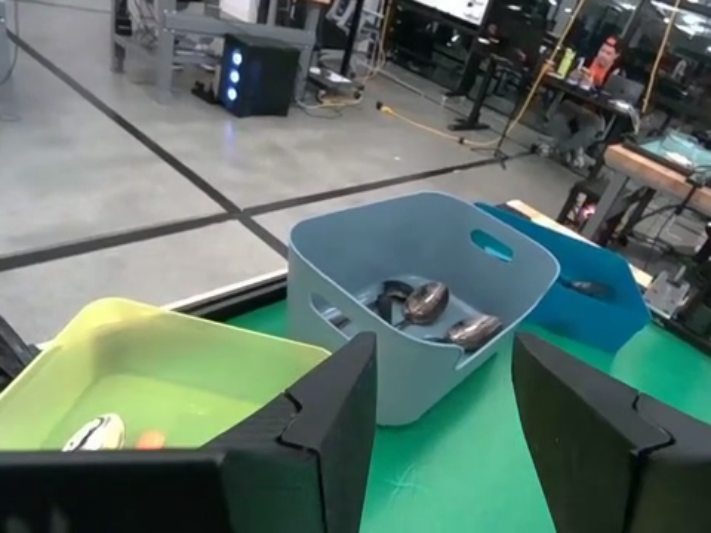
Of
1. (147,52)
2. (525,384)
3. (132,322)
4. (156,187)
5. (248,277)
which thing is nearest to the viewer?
(525,384)

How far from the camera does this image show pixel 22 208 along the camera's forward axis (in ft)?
6.210

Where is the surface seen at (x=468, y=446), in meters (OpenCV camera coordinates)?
(0.101, 0.159, 0.415)

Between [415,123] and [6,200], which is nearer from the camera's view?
[6,200]

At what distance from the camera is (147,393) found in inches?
15.18

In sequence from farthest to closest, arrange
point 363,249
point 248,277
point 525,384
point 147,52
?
point 147,52
point 248,277
point 363,249
point 525,384

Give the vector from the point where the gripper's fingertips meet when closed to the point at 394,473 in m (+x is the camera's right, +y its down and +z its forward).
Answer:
(0.011, 0.144, 0.270)

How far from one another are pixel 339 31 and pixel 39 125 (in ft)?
8.792

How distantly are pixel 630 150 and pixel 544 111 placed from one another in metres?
2.637

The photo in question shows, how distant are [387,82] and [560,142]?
1.934 meters

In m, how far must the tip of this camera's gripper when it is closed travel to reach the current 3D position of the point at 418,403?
0.305

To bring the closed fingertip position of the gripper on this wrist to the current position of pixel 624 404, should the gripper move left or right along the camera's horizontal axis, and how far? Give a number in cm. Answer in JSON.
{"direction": "right", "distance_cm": 1.9}

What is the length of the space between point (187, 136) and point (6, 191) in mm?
1004

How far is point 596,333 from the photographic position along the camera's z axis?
0.587 metres

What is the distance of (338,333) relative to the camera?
387 mm

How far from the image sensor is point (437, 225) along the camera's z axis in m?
0.572

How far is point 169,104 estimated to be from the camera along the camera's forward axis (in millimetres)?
3096

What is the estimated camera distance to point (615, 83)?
3.718 metres

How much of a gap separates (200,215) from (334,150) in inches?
50.03

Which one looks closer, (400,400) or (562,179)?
(400,400)

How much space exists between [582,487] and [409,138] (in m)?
3.829

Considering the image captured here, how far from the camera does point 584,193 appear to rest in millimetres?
2544

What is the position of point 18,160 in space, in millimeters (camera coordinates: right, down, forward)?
(-1412, -446, 2153)

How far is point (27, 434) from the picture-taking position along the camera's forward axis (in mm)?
313

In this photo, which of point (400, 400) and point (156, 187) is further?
point (156, 187)

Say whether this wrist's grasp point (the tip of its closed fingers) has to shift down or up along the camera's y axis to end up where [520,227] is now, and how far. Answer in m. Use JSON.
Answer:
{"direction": "up", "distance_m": 0.081}

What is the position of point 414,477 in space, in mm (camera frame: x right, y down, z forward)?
(47, 168, 377)
